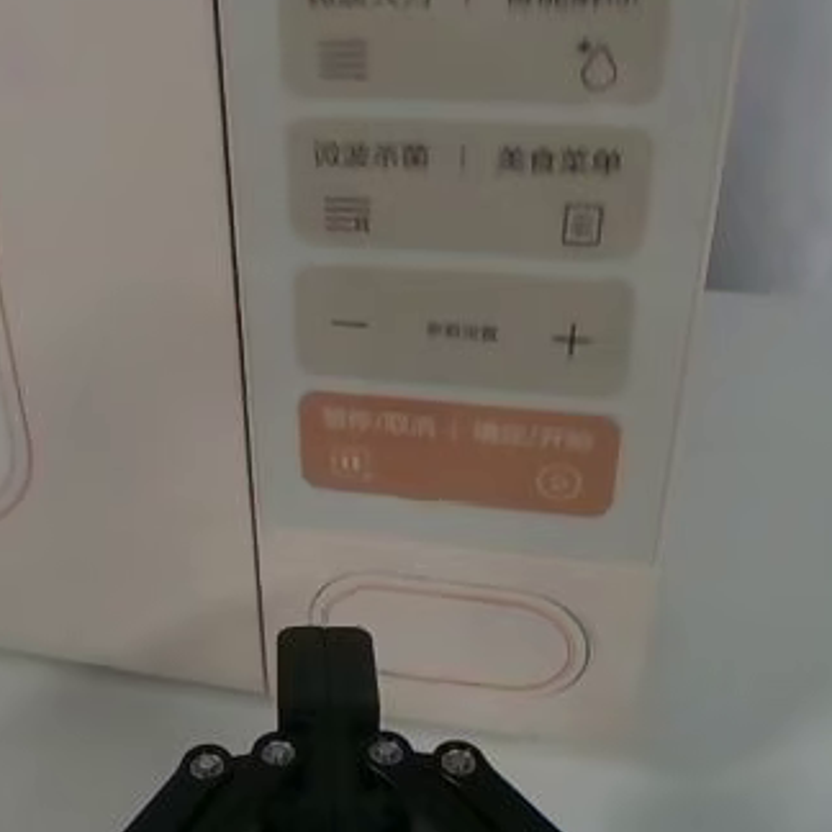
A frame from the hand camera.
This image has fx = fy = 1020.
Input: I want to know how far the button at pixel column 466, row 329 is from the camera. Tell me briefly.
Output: 0.180 m.
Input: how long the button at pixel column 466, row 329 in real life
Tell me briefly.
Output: Estimated 0.058 m.
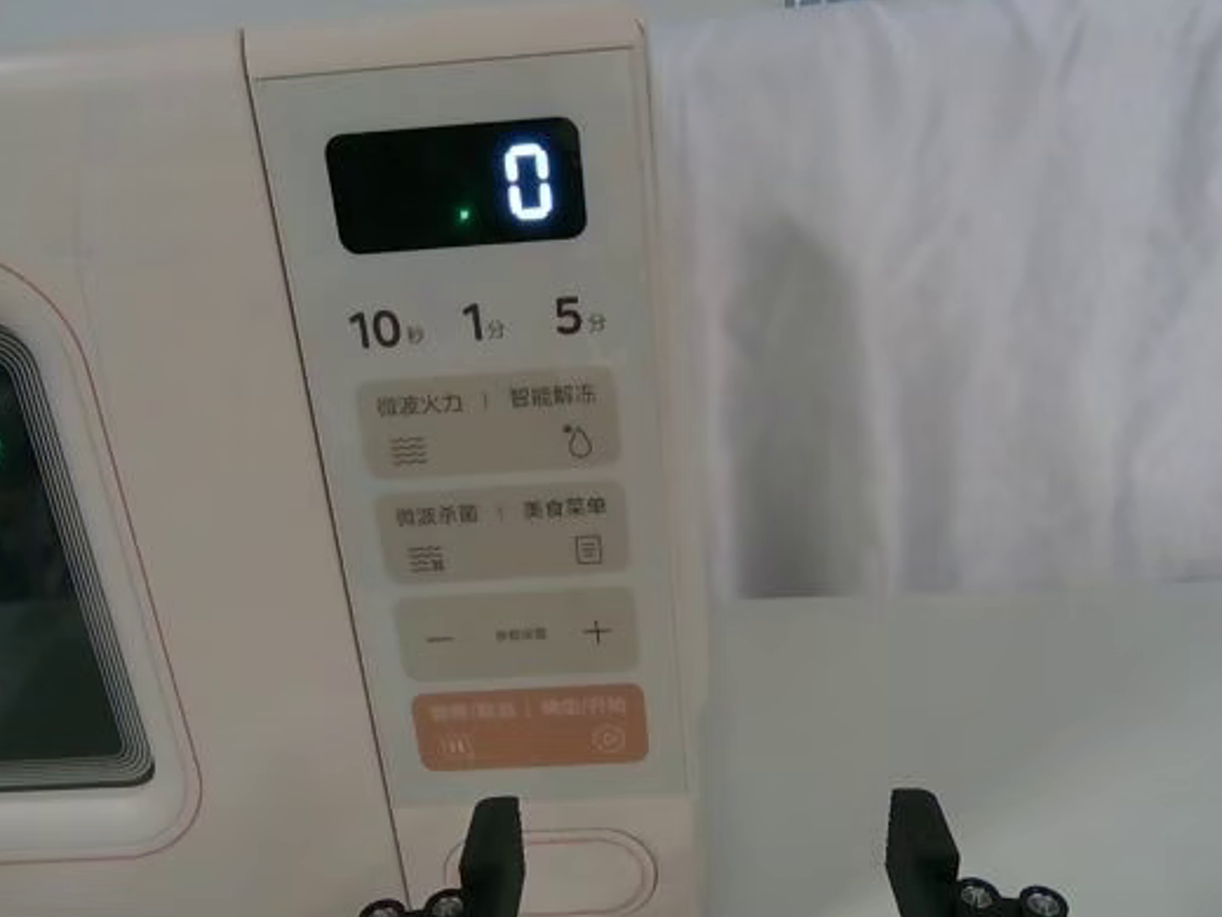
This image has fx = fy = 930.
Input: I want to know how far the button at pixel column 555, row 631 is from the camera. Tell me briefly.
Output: 0.227 m.
